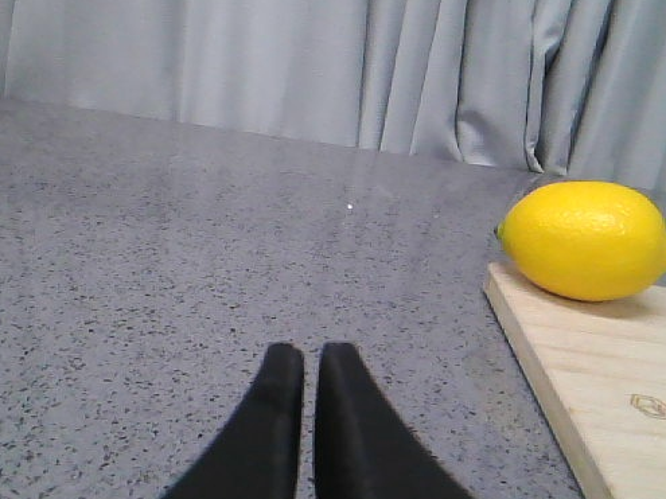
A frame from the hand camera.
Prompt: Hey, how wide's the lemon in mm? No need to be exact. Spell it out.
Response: Seventy-six millimetres

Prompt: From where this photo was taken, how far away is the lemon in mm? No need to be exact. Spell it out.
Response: Three hundred forty-three millimetres

